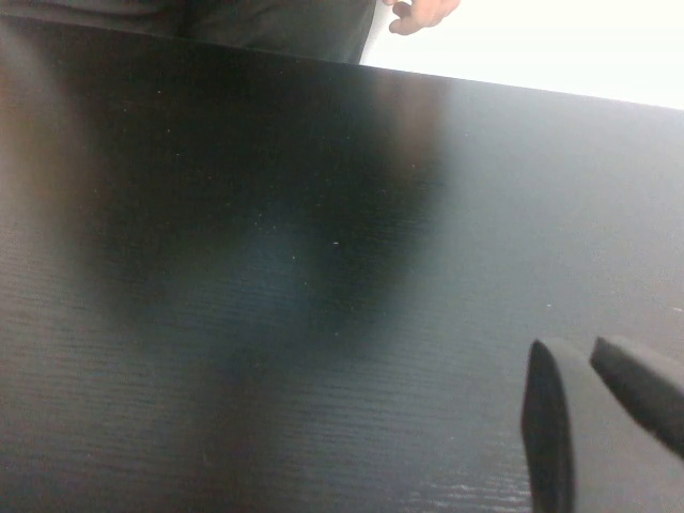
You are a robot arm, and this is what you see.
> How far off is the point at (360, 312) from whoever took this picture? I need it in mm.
363
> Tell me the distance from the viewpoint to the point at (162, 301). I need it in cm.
34.7
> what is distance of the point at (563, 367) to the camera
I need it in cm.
10.2
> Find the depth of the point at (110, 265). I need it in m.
0.361
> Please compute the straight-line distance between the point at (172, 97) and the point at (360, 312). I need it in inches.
9.9
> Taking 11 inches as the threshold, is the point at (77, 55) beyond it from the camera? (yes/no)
yes
